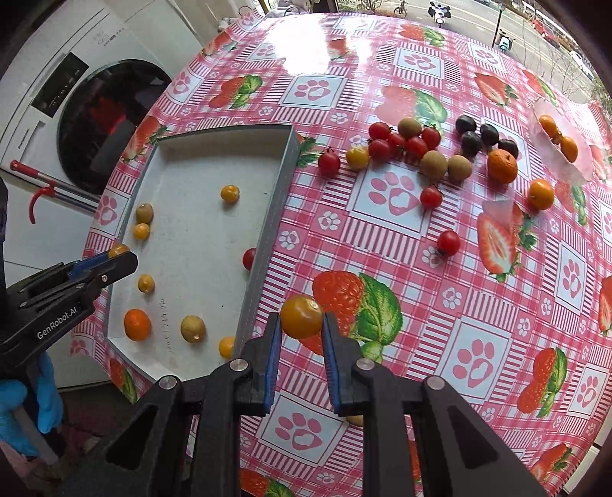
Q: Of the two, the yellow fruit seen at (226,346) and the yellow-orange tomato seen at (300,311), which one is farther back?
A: yellow fruit
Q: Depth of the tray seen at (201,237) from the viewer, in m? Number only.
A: 0.243
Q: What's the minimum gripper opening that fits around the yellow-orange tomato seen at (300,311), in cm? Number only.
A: 2.0
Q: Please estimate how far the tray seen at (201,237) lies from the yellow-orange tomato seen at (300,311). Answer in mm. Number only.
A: 180
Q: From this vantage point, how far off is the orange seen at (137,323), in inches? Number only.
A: 8.6
